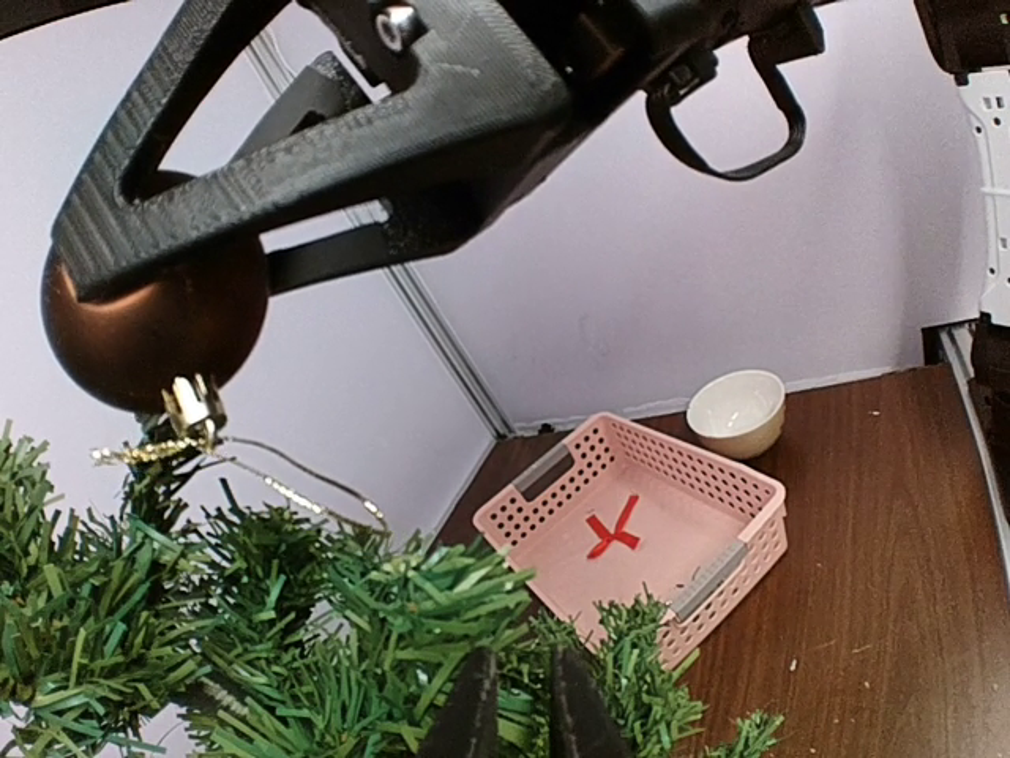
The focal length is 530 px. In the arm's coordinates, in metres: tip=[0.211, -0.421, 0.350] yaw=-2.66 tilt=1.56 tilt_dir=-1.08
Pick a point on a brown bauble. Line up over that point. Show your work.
Brown bauble: at (191, 322)
Going straight down, the gripper lands: below the picture
Gap right in the picture ~ -0.016 m
Gap up in the picture ~ 0.011 m
Picture right, in the arm's axes = (cos(yaw), sin(yaw)) = (cos(-2.66), sin(-2.66)) = (-0.886, -0.463)
Picture up, in the arm's axes = (-sin(yaw), cos(yaw)) = (0.463, -0.886)
Move = gap right * picture right + gap up * picture up = -0.016 * (-0.886, -0.463) + 0.011 * (0.463, -0.886) = (0.019, -0.002) m
Target = tip + move = (0.211, -0.421) + (0.019, -0.002) = (0.230, -0.423) m
Distance to move = sqrt(0.019**2 + (-0.002)**2) = 0.019 m
Lined up before moving (within 0.02 m)? 0.019 < 0.02, so yes
